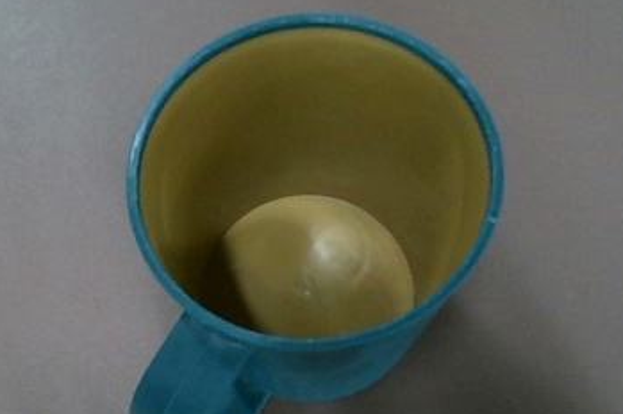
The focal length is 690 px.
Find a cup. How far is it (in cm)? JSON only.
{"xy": [315, 211], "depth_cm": 25.2}
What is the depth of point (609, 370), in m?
0.223
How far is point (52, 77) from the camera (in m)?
0.289
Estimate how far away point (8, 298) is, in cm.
25.3
